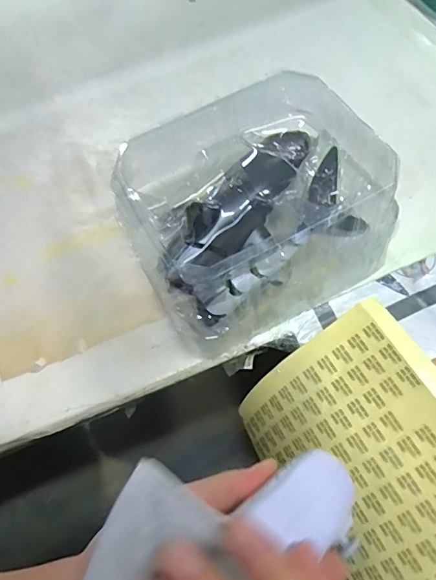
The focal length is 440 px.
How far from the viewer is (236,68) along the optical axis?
0.49 meters

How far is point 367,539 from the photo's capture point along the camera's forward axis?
0.31m

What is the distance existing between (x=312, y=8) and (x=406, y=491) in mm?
538

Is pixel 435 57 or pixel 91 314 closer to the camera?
pixel 91 314

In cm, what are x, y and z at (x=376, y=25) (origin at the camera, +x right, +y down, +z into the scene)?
(18.6, -31.1, 51.1)

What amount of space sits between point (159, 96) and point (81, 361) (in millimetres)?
308

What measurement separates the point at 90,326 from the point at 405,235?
0.29m

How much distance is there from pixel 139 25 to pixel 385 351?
47.9 centimetres

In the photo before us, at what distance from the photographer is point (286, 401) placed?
36.7cm

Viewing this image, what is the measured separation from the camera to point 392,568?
1.000ft

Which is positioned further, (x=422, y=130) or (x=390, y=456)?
(x=422, y=130)

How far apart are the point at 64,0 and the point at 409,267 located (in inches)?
19.91

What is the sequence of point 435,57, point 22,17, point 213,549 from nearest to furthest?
point 213,549, point 435,57, point 22,17

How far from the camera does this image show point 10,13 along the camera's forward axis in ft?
1.75

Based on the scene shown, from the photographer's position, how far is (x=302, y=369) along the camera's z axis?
1.177 ft

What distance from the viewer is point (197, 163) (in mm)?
384

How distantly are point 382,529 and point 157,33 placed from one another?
1.855 ft

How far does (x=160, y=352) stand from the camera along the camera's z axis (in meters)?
0.36

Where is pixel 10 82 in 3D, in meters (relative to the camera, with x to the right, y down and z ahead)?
(-0.242, -0.242, 0.509)

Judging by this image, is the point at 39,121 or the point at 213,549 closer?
the point at 213,549

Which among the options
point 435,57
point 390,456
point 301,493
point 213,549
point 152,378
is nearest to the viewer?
point 213,549

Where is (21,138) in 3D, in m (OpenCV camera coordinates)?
(-0.219, -0.168, 0.483)

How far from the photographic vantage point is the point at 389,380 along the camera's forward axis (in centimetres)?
32.5
